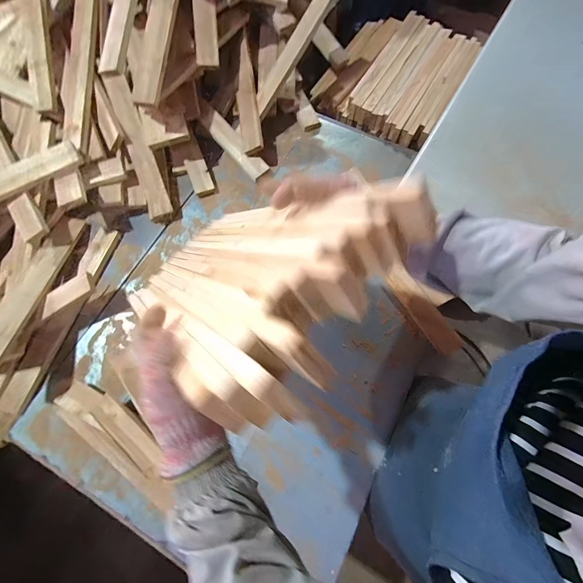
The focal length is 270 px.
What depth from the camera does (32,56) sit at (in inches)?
30.18

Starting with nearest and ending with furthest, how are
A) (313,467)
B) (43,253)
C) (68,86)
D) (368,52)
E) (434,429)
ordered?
1. (434,429)
2. (313,467)
3. (43,253)
4. (68,86)
5. (368,52)

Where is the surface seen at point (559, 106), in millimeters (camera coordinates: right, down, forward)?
(776, -537, 788)

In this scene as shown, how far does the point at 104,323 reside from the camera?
72.3cm

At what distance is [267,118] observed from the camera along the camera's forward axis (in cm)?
88.9

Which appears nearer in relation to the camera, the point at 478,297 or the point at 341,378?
the point at 478,297

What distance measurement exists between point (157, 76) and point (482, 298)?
906mm

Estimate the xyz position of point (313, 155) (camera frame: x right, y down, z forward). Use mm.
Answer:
(73, -448, 899)

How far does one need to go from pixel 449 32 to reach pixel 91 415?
1656mm

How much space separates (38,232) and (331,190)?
0.758 m

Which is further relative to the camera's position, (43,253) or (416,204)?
(43,253)

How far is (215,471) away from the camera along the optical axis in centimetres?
25.9

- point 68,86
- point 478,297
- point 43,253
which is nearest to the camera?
point 478,297

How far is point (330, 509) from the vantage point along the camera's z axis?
0.594 metres

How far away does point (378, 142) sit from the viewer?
36.01 inches

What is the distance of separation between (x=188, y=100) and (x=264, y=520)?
1.015 metres

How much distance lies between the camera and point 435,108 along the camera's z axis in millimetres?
980

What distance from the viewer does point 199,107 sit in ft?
2.770

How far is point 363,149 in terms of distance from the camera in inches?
36.16

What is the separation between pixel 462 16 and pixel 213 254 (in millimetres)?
2332

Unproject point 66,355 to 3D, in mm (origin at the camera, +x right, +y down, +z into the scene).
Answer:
(-572, 163, 692)

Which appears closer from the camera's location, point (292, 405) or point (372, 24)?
point (292, 405)

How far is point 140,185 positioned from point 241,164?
0.997 feet
